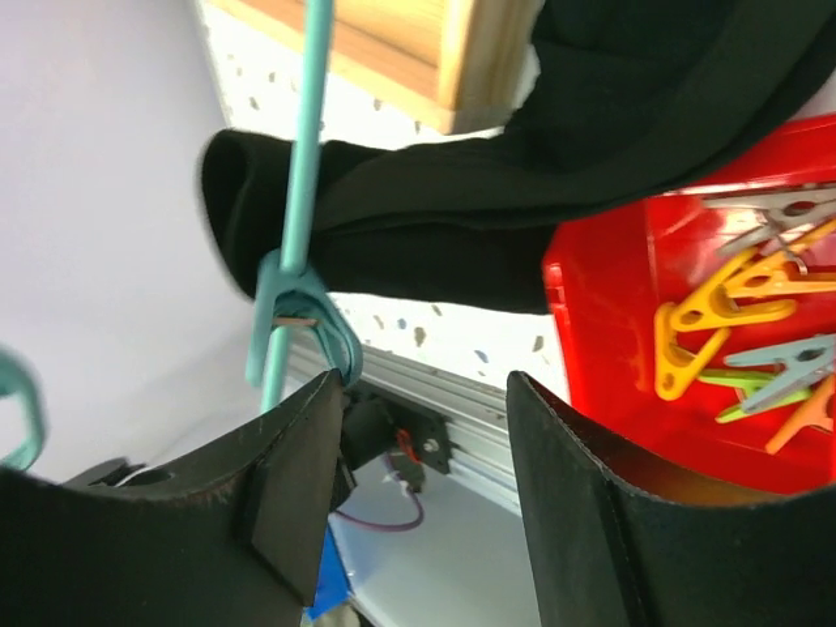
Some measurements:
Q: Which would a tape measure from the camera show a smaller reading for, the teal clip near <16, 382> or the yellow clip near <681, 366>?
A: The teal clip
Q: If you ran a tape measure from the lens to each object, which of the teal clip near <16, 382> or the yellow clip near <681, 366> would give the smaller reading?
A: The teal clip
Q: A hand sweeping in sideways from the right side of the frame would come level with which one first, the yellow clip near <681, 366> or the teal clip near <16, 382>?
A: The yellow clip
